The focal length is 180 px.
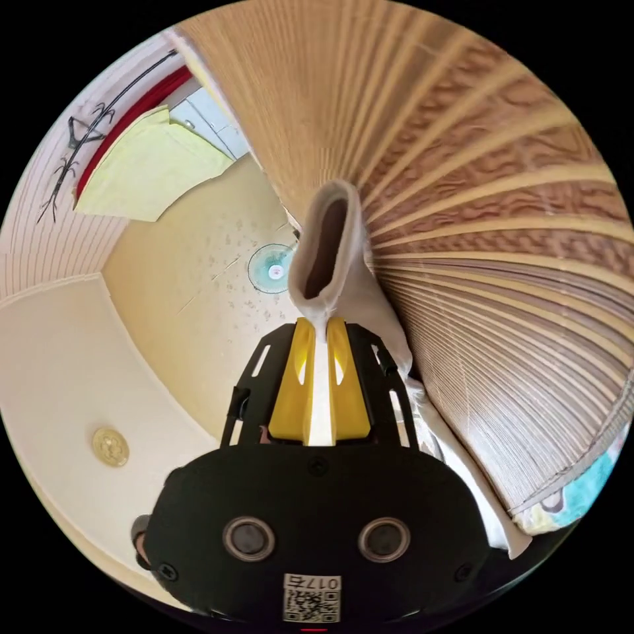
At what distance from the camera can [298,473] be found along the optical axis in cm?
4.1

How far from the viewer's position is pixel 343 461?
0.144 feet

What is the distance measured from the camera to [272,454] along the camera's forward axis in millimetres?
46

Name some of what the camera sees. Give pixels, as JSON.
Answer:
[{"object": "mat", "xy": [502, 218]}]

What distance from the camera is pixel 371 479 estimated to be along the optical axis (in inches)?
1.55

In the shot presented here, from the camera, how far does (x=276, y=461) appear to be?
44 millimetres

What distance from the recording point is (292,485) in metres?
0.04

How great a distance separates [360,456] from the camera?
0.04 metres

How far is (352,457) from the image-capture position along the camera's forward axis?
0.04 metres
